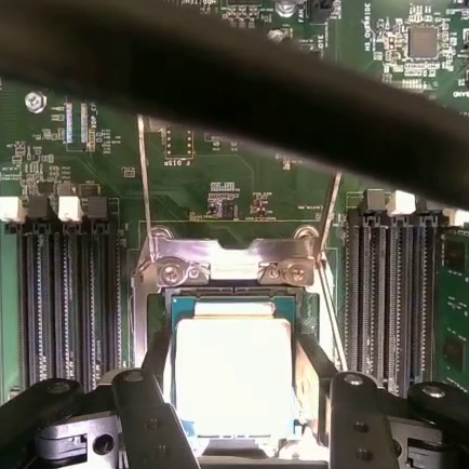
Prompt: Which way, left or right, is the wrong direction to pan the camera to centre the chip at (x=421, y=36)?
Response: left

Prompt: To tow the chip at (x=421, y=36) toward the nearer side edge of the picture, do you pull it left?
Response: no

